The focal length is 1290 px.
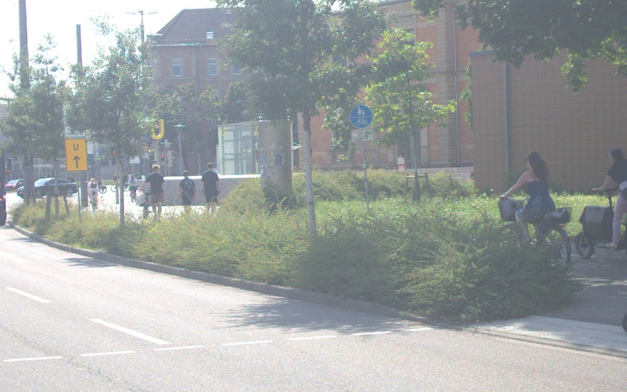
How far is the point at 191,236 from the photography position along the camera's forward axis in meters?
22.6

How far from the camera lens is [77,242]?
32596 millimetres

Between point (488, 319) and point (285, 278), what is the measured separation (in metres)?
5.26

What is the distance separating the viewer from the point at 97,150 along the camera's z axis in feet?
117

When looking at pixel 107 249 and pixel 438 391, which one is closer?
pixel 438 391

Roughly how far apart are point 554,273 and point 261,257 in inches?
224

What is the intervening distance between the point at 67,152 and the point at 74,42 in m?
6.43

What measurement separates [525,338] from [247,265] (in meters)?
7.94

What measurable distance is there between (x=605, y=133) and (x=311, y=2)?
2215 centimetres

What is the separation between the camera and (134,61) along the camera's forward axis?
96.0 feet

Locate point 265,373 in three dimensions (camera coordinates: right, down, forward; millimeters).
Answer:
(-395, 1462, 10717)

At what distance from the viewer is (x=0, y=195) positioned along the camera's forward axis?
51.4m

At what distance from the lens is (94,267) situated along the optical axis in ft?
81.6

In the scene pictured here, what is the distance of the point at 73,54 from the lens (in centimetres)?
3533

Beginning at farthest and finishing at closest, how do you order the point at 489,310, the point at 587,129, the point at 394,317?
the point at 587,129 > the point at 394,317 > the point at 489,310

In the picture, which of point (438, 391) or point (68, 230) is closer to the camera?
point (438, 391)

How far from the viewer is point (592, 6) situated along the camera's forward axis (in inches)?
991

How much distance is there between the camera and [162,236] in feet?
82.0

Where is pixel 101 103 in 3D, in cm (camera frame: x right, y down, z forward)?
(-464, -202, 2822)

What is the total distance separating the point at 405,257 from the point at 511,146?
26.7m

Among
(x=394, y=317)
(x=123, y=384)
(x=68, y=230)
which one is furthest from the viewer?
(x=68, y=230)

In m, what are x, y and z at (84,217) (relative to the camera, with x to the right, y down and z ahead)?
(-6.40, 0.61, 36.11)

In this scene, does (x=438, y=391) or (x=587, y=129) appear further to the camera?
(x=587, y=129)
